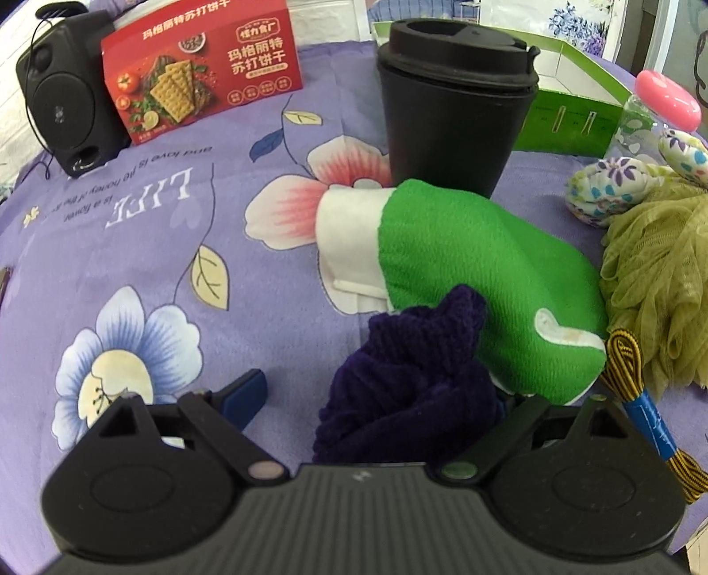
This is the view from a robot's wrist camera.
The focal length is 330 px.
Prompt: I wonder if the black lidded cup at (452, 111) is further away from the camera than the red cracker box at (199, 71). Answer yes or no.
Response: no

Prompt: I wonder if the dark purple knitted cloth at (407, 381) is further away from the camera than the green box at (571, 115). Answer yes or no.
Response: no

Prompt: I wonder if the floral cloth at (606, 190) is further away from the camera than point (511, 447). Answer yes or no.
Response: yes

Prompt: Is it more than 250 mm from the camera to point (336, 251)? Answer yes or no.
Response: no

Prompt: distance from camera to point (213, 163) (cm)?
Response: 25.5 cm

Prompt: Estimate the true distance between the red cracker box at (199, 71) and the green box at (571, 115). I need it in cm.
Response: 38.1 cm

